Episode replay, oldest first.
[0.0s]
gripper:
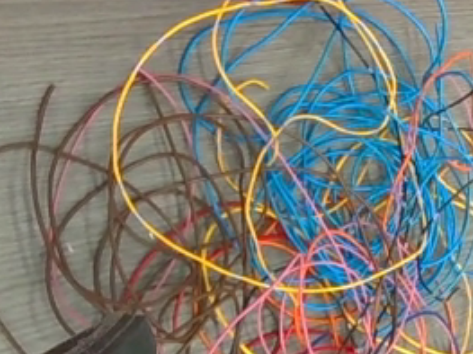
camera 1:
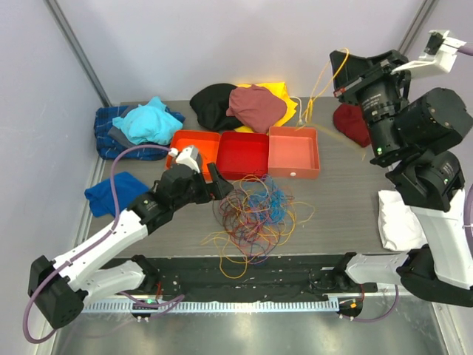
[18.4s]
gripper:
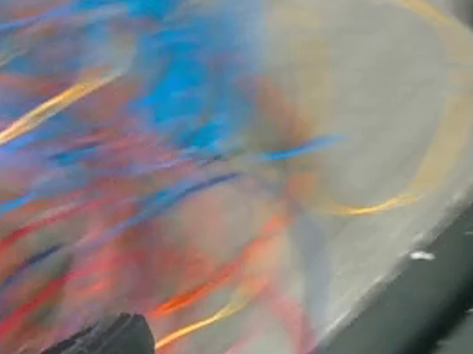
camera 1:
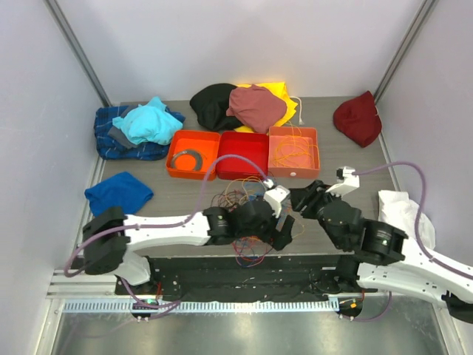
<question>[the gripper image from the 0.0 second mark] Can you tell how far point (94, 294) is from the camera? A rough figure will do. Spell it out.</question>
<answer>three hundred two millimetres</answer>
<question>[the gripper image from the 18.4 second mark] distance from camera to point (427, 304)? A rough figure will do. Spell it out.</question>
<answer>three hundred twenty-six millimetres</answer>
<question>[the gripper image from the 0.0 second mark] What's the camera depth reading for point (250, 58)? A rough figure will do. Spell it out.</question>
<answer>three hundred forty-nine millimetres</answer>
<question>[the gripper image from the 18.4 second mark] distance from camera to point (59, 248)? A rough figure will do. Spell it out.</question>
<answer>two hundred sixty-four millimetres</answer>
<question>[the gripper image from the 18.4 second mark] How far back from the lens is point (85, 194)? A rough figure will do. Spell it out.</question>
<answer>two hundred seventy millimetres</answer>
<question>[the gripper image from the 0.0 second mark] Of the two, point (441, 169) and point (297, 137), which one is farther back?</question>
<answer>point (441, 169)</answer>
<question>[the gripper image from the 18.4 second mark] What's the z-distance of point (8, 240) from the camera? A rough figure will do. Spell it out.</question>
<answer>two hundred sixty millimetres</answer>
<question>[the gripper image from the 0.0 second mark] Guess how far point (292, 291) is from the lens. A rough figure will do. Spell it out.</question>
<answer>three hundred twenty-five millimetres</answer>
